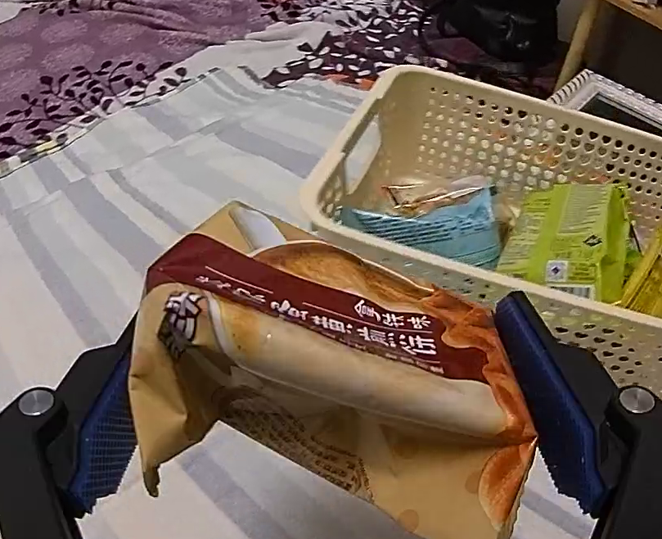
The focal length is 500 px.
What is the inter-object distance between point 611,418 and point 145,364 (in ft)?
0.26

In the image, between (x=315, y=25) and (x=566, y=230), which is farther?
(x=315, y=25)

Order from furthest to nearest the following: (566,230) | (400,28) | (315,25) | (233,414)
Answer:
(400,28), (315,25), (566,230), (233,414)

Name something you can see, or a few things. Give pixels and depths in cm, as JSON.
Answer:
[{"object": "green pack", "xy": [569, 240], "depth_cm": 27.7}, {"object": "cream basket", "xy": [509, 131], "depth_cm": 36.3}, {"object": "yellow pack", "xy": [657, 279], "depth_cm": 25.4}, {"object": "light blue pack", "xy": [426, 227], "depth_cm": 29.6}, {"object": "brown-and-tan snack pack", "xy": [331, 369], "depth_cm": 8.3}]

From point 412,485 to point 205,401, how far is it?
0.04 metres

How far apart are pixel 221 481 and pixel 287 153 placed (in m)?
0.31

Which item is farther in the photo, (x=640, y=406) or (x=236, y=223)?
(x=236, y=223)

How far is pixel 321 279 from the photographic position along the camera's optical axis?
0.11 metres

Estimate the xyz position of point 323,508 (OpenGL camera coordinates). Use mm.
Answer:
(-4, -131, -253)

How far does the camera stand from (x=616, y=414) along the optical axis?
72 mm

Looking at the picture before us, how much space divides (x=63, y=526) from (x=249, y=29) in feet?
2.91

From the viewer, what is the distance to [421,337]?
98 mm

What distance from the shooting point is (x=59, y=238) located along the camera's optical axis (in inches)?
15.26

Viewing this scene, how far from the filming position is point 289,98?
560mm

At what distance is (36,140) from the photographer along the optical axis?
0.58 metres

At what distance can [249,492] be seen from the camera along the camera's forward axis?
0.26 m

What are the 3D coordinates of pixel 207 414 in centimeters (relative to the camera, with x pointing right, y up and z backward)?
(-2.4, -2.9, -9.5)

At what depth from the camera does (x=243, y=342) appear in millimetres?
84
